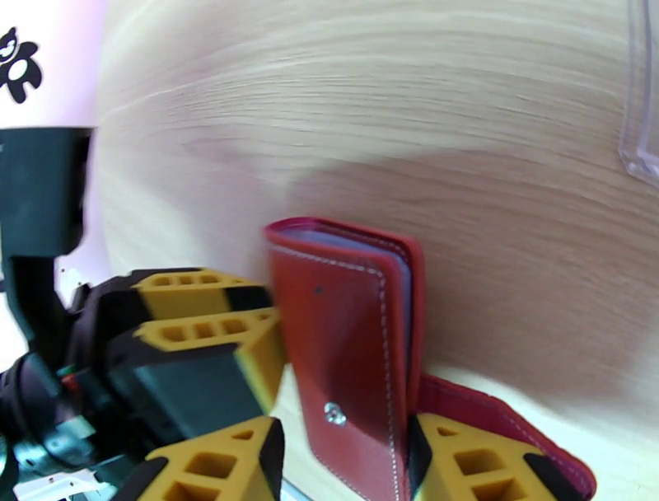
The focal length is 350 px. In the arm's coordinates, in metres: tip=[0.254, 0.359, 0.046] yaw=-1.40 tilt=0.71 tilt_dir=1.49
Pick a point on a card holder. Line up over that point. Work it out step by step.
Card holder: pixel (348, 284)
Spot straight below the gripper: (369, 413)
Gap right in the picture ≈ -0.007 m
Gap up in the picture ≈ 0.040 m
Picture right, in the arm's axes = (cos(yaw), sin(yaw)) = (cos(-1.40), sin(-1.40)) = (0.170, -0.985)
Picture up, in the arm's axes = (-sin(yaw), cos(yaw)) = (0.985, 0.170)
Move = gap right × picture right + gap up × picture up = -0.007 × (0.170, -0.985) + 0.040 × (0.985, 0.170) = (0.038, 0.014) m
Goal = tip + move = (0.254, 0.359) + (0.038, 0.014) = (0.292, 0.373) m
Length of the move = √(0.038² + 0.014²) = 0.040 m
Lined up to begin with (within 0.02 m)? 0.040 ≥ 0.02, so no
